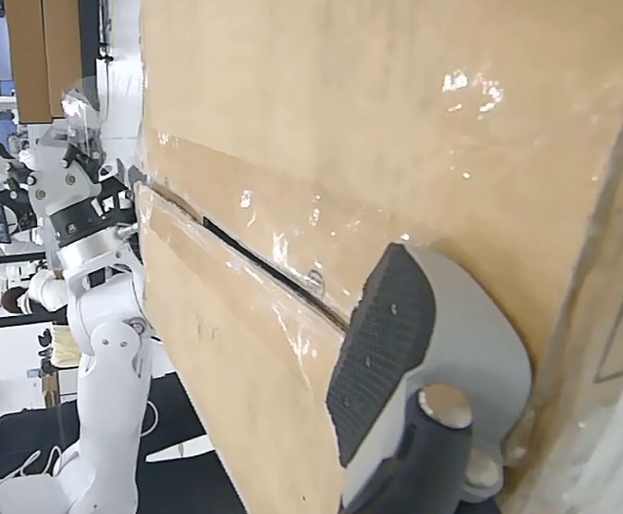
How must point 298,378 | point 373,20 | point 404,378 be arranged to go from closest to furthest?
point 404,378 < point 373,20 < point 298,378

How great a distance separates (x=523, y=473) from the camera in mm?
113

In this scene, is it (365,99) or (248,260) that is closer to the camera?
(365,99)

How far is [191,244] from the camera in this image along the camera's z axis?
0.249 m

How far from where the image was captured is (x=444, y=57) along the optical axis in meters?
0.111

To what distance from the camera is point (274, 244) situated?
0.170 metres

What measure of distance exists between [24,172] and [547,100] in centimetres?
51.7

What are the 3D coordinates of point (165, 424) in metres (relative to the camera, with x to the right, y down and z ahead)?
(-0.250, 0.300, 0.818)

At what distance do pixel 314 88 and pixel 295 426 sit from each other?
0.384 ft

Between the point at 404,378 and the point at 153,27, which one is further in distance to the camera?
the point at 153,27

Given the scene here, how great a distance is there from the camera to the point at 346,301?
142 millimetres

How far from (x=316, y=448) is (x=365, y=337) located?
0.276 ft

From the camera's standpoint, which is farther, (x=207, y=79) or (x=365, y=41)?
(x=207, y=79)

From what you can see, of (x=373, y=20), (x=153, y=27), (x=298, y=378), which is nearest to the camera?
(x=373, y=20)

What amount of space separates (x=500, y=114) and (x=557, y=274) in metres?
0.032

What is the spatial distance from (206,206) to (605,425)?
0.155 m

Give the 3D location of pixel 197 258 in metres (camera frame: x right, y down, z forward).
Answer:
(-0.058, 0.003, 0.244)

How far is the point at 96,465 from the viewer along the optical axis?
1.593 ft

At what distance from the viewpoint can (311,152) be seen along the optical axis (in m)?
0.145

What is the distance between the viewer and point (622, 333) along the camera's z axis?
0.105 meters

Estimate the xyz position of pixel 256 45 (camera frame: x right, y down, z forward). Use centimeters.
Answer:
(-1.8, -7.3, 16.3)

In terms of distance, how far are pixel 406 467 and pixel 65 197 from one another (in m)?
0.473

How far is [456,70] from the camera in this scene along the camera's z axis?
0.352ft
